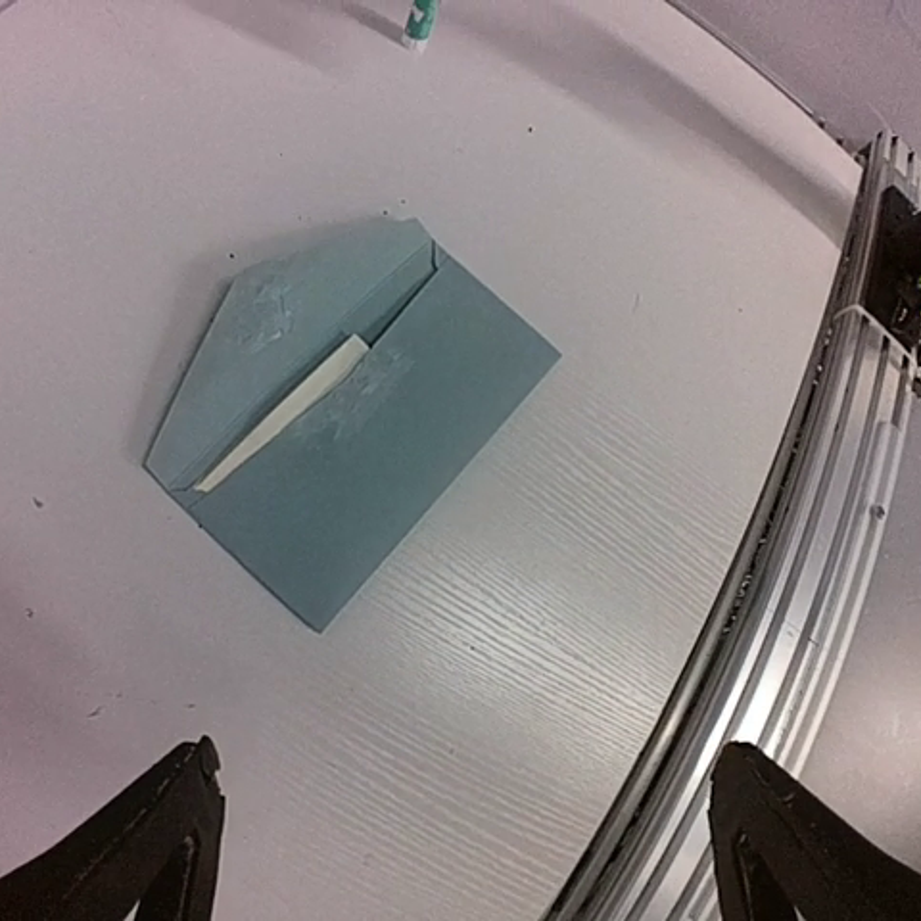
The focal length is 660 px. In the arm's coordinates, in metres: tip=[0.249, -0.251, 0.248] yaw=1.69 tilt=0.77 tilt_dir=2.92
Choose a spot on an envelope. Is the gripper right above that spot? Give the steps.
Envelope: at (359, 365)
Spot straight below the gripper: (324, 675)
Error right in the image ≈ 0.011 m
Error up in the image ≈ 0.170 m
Image right, in the arm's axes = (cos(yaw), sin(yaw)) = (cos(1.69), sin(1.69)) = (-0.119, 0.993)
Image up, in the arm's axes = (-sin(yaw), cos(yaw)) = (-0.993, -0.119)
Move = error right × image right + error up × image up = 0.011 × (-0.119, 0.993) + 0.170 × (-0.993, -0.119) = (-0.170, -0.009) m
Target = tip + move = (0.249, -0.251) + (-0.170, -0.009) = (0.079, -0.260) m
Distance to move = √((-0.170)² + (-0.009)²) = 0.170 m
Lined up (within 0.02 m)? 0.170 ≥ 0.02, so no
